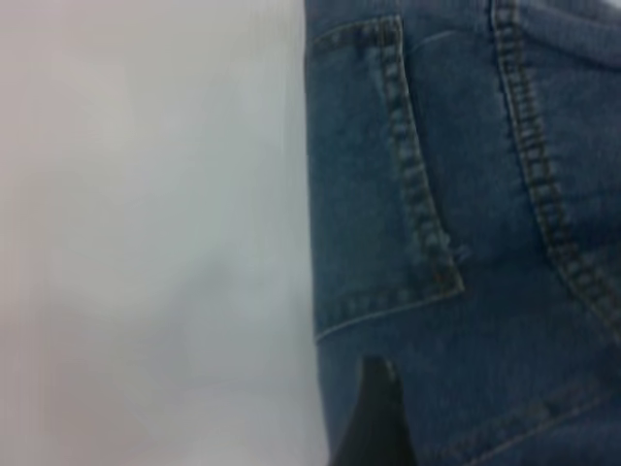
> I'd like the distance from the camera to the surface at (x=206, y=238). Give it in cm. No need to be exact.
25 cm
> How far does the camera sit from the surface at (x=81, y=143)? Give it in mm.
268 mm
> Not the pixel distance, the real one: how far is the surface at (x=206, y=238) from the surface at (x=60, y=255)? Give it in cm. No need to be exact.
7 cm
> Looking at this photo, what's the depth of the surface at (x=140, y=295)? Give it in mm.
255 mm
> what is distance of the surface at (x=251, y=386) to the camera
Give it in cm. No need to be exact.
24 cm
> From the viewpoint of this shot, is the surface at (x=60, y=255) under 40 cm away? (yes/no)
yes
